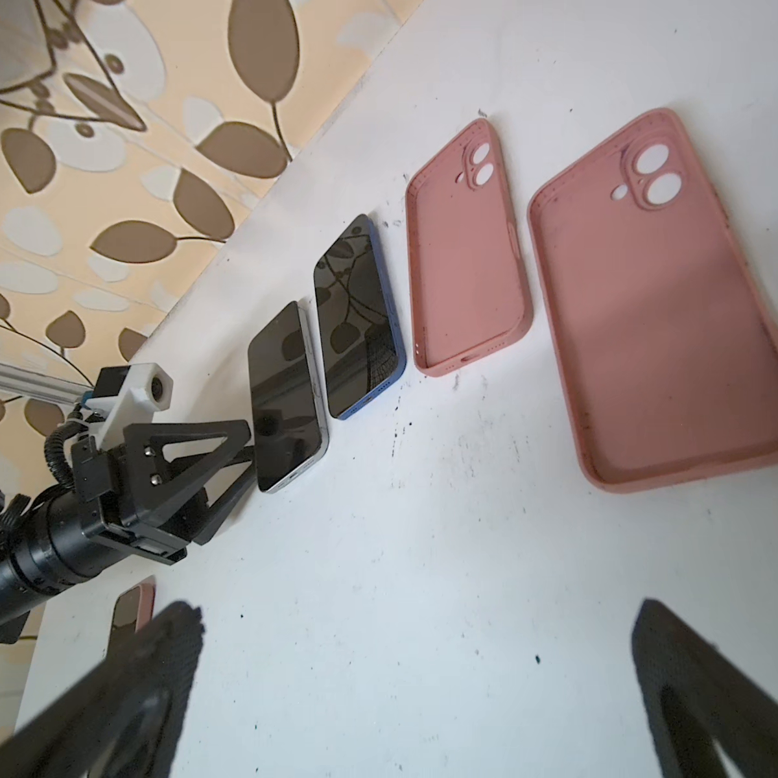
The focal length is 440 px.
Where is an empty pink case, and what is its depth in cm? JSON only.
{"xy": [665, 316], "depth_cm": 17.3}
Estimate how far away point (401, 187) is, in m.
0.337
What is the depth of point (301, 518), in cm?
30.2
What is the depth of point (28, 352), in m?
0.780
